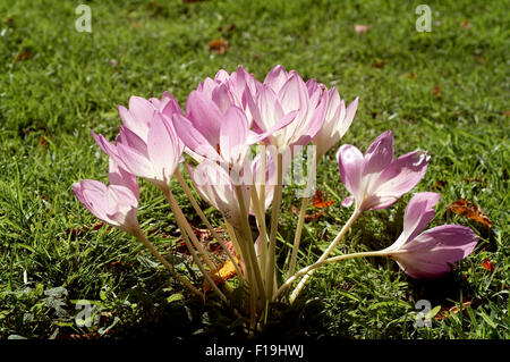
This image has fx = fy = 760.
the colchicum flower seen at 430,242 z-depth - 0.530 metres
the pale green stem seen at 274,226 z distance from camera - 0.538 metres
the clump of flowers seen at 253,178 / the crocus flower seen at 219,125 distance - 0.055 metres
est. distance the pale green stem seen at 274,226 to the colchicum flower seen at 430,242 - 0.109 metres
the crocus flower seen at 219,125 depth from viewpoint - 0.488 metres
camera-to-pixel 277,146 distance - 0.512 metres
pixel 384,234 distance to camera - 0.686 metres
